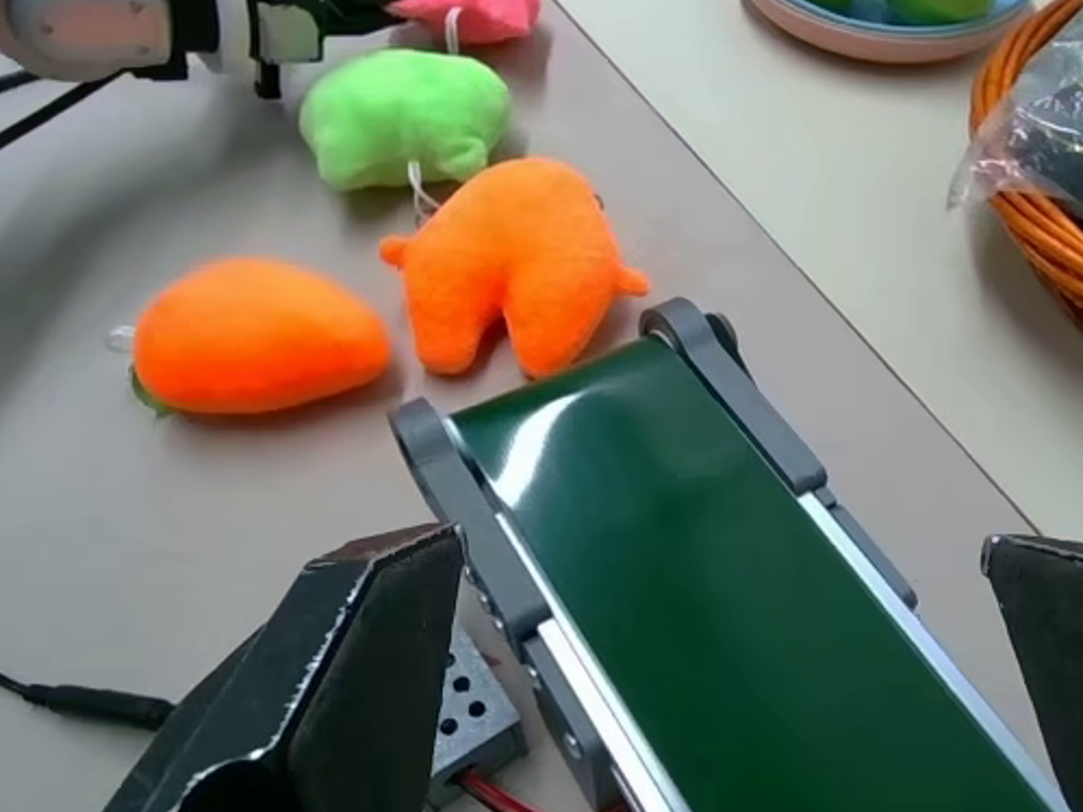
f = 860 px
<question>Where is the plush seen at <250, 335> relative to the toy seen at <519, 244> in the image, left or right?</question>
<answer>left</answer>
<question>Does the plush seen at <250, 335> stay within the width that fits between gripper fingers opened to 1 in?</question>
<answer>no</answer>
